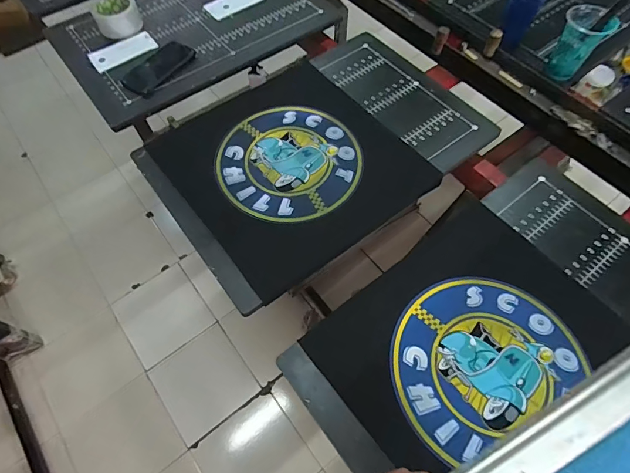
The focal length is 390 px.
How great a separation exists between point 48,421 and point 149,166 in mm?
1165

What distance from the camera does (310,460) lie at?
1.191m

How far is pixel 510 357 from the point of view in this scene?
544 millimetres

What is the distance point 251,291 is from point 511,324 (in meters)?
0.392

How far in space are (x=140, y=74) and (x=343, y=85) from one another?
0.440 meters

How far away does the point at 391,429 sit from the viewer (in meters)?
0.562

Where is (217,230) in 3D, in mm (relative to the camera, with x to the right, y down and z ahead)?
(-169, -11, 671)

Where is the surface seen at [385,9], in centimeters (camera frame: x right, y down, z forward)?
(17.4, -56.5, 95.7)

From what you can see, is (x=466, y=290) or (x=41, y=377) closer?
(x=466, y=290)

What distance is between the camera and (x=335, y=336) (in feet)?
1.907

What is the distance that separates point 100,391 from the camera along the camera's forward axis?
139.6 centimetres

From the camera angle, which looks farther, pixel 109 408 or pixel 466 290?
pixel 109 408

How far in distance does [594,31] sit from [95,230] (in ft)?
6.262

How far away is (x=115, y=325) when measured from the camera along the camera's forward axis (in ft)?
4.982

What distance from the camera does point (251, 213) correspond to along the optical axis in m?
0.665

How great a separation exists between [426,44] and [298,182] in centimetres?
49.9

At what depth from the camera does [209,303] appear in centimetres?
149.3

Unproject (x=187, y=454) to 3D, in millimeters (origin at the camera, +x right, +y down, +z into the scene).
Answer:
(-427, 729, 1288)

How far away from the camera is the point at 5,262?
62.93 inches

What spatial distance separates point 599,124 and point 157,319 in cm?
149.9

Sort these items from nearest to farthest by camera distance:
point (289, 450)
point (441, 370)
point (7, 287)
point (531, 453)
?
point (531, 453) < point (441, 370) < point (289, 450) < point (7, 287)

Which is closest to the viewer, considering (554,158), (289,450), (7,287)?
(554,158)

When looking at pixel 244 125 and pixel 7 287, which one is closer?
pixel 244 125
